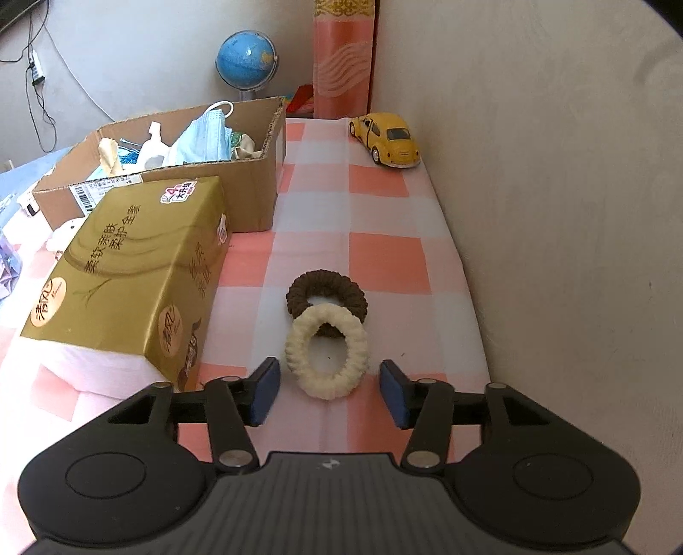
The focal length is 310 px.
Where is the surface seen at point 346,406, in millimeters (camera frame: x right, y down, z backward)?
(7, 58, -156)

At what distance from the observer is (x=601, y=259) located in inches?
3.63

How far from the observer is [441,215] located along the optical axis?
262mm

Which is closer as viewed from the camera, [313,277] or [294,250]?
[313,277]

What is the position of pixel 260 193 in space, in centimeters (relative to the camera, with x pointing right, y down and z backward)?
(-5.0, -6.9, -21.0)

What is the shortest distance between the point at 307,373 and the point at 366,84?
787 mm

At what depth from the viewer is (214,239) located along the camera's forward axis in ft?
0.626

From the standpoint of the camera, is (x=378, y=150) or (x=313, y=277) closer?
(x=313, y=277)

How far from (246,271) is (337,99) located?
2.252ft

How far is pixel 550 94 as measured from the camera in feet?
0.354

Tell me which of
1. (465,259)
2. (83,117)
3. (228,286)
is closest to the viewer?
(228,286)

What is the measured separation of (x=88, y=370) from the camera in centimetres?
12.1

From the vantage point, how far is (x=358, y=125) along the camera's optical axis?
34.2 cm

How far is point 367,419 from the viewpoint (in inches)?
5.96

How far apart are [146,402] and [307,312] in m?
0.095

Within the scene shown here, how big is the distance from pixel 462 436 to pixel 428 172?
0.873 ft

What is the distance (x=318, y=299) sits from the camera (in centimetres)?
19.0
